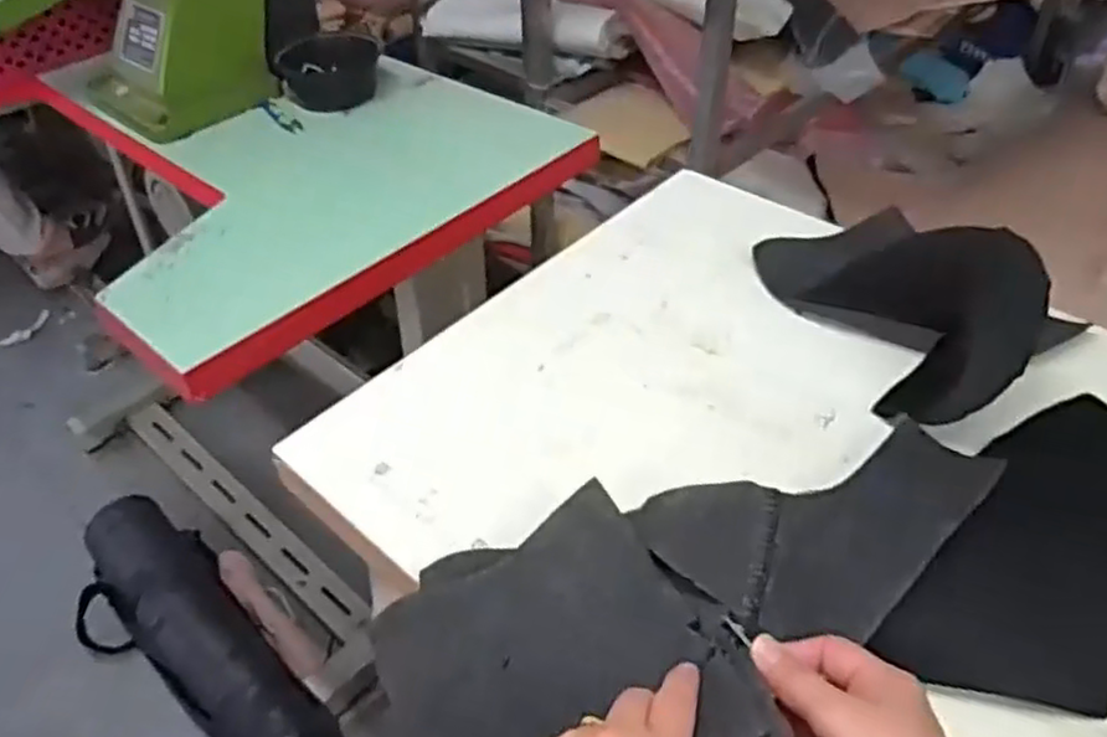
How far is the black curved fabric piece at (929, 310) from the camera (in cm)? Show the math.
Endpoints: (753, 247), (1083, 328)
Actual size ≈ 26.0 cm
Apparent size = √((1083 - 753)² + (328 - 247)²) = 340 px
Focal length ≈ 840 px
Depth = focal length × actual size / apparent size = 840 × 26.0 / 340 = 64.2 cm
